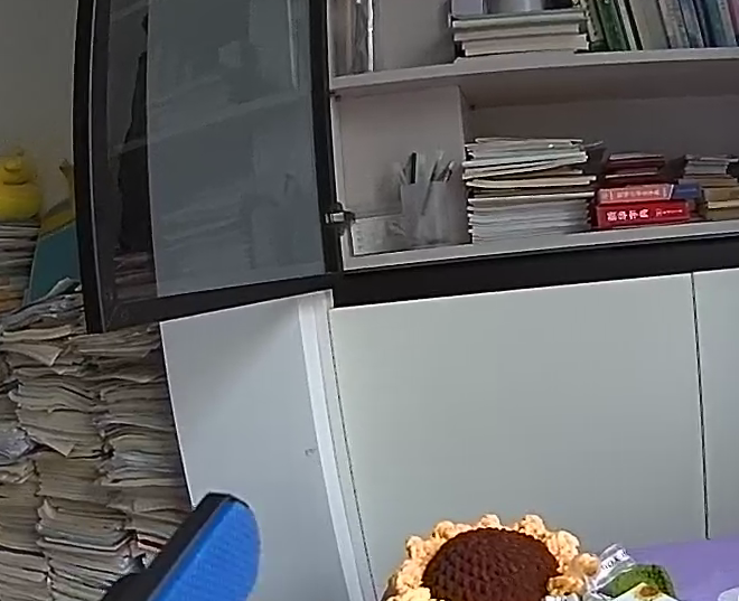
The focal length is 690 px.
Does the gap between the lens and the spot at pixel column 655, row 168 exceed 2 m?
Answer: No.
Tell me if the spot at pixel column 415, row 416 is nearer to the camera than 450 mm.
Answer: No.
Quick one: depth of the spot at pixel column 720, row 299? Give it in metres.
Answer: 0.860 m.
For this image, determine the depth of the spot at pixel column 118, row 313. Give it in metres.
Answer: 0.539 m.
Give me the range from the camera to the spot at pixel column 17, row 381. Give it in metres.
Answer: 1.199 m.
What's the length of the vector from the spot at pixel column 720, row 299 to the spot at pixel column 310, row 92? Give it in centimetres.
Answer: 66.2 cm.
